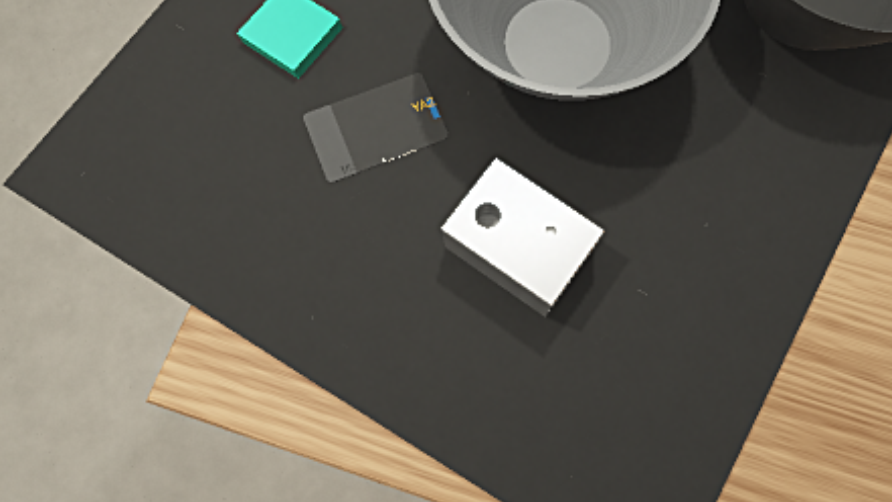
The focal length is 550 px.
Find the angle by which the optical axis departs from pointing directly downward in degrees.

17 deg

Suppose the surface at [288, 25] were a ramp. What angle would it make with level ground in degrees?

0 deg

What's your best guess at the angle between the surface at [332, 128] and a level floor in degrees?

0 deg

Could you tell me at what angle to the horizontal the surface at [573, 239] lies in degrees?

0 deg

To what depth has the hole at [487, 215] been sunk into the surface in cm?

1.9 cm

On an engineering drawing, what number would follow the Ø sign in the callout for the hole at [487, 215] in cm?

1.6 cm

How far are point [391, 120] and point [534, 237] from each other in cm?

13.7 cm

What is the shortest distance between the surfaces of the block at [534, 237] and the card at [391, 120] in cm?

4.5 cm

